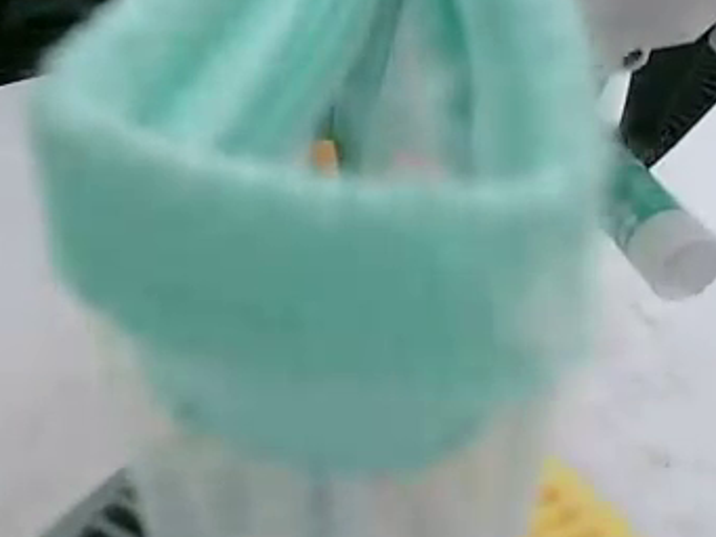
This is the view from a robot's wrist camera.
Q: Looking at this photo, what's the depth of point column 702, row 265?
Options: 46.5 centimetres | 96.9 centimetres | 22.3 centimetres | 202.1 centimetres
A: 22.3 centimetres
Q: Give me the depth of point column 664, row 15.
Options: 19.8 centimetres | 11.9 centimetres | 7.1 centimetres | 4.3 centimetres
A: 19.8 centimetres
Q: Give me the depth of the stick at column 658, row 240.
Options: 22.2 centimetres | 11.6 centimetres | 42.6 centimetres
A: 22.2 centimetres
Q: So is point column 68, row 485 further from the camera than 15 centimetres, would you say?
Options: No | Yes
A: Yes
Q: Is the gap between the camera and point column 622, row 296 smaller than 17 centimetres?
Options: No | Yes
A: No
